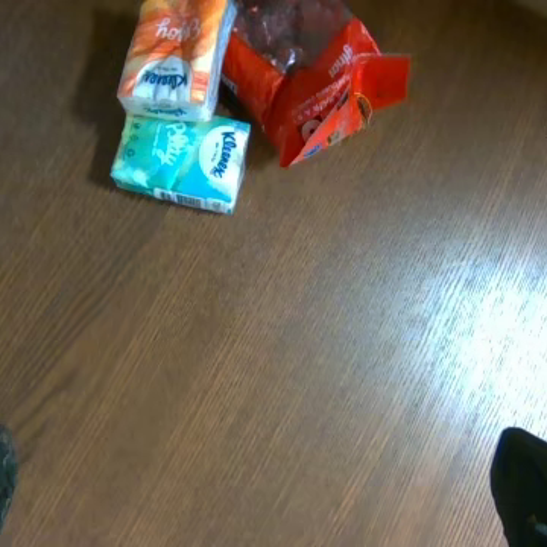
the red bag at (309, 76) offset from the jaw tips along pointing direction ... 0.236 metres
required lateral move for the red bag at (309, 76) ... right
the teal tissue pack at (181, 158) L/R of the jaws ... left
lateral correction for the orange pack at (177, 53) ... left
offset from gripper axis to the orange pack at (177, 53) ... left by 0.043 metres, up by 0.068 metres
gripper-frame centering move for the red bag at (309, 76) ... right by 0.032 metres, up by 0.056 metres
